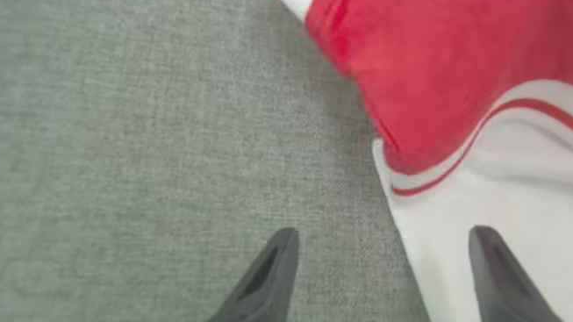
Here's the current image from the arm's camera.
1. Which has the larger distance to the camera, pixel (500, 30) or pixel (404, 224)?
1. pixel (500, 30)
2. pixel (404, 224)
2
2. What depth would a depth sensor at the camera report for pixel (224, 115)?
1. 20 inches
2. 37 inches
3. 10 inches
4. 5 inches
4
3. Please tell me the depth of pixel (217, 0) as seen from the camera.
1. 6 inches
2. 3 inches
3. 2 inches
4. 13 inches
1
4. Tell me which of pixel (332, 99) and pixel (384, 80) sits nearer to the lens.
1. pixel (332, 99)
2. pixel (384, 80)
2
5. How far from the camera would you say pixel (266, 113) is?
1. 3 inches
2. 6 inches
2
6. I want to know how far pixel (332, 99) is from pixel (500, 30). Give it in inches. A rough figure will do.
2 inches
